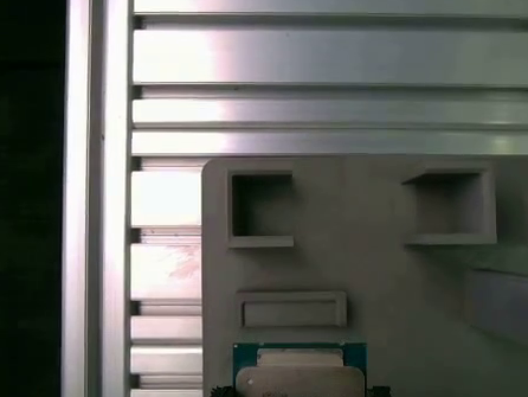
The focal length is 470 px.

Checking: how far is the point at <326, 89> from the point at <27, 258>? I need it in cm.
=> 103.6
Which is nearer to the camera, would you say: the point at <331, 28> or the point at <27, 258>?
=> point at <331, 28>
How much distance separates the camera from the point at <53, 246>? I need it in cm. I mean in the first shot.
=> 109.6
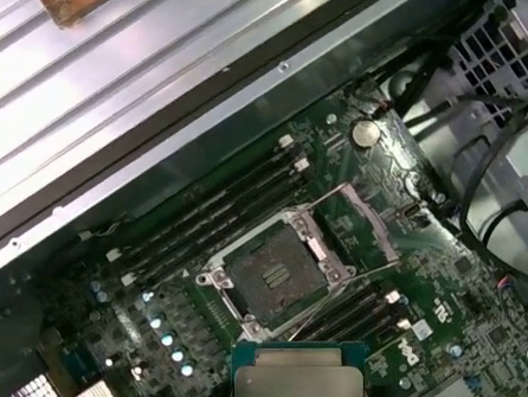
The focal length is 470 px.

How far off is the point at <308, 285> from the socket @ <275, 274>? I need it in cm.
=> 2.6
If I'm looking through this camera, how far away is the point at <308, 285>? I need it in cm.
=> 34.4
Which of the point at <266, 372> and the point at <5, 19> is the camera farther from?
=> point at <5, 19>
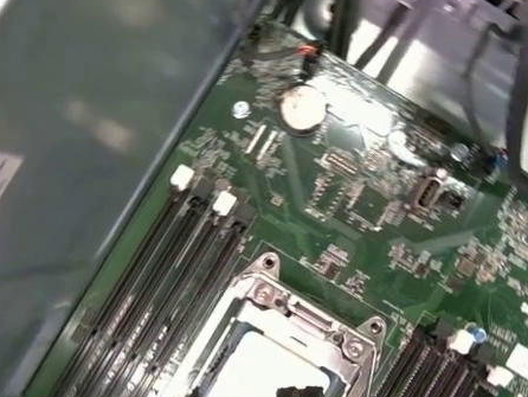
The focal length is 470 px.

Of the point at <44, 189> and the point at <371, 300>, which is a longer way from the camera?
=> point at <371, 300>
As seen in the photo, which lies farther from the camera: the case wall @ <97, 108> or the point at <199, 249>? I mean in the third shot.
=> point at <199, 249>
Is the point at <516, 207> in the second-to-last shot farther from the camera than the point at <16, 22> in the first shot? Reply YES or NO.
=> NO
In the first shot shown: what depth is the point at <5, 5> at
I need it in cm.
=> 114.2
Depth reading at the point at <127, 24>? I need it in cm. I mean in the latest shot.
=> 12.2
